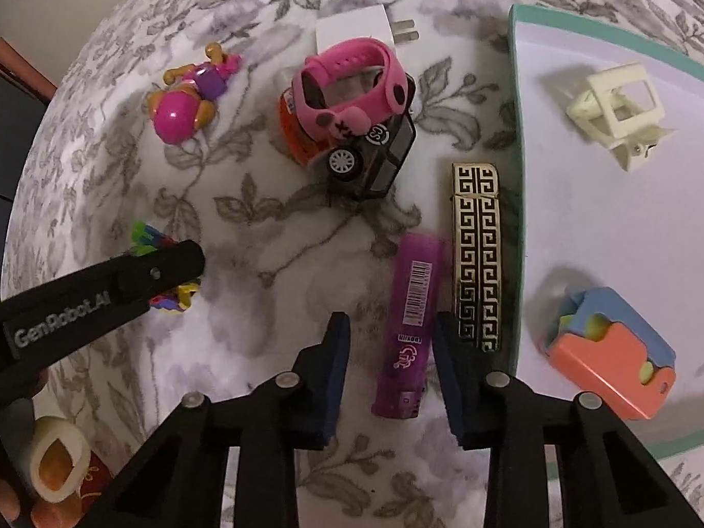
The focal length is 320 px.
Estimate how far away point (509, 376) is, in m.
0.078
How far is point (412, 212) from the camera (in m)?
0.145
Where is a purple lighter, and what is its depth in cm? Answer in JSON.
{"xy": [408, 323], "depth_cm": 12.4}
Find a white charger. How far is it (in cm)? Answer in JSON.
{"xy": [353, 27], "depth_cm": 14.5}
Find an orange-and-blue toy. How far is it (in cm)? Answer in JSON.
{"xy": [613, 359], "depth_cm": 9.5}
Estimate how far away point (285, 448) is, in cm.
5.6
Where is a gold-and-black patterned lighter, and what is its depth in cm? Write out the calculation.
Location: (475, 257)
Opposite edges: (453, 257), (501, 256)
Apparent size = √((501 - 453)² + (257 - 256)²) = 48 px
True size ≈ 2.0 cm
Depth = focal length · true size / apparent size = 320 · 2.0 / 48 = 13.3 cm
